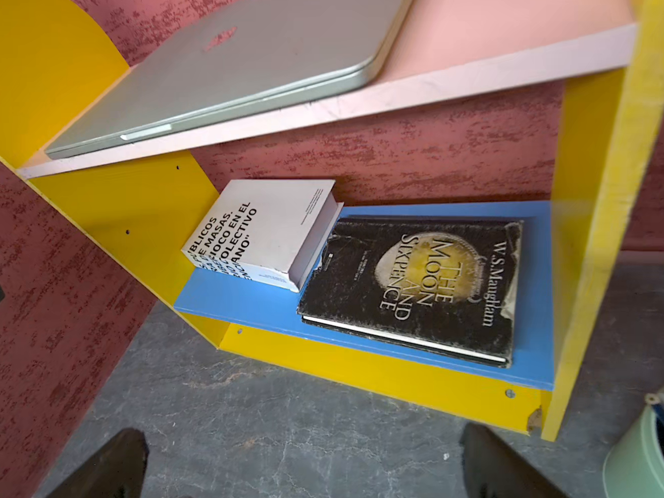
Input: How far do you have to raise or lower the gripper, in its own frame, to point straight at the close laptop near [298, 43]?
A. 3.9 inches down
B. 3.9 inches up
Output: B.
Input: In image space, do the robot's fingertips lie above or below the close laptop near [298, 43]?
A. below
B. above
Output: A.
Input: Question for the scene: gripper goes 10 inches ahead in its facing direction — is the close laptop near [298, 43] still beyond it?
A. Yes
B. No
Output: B.
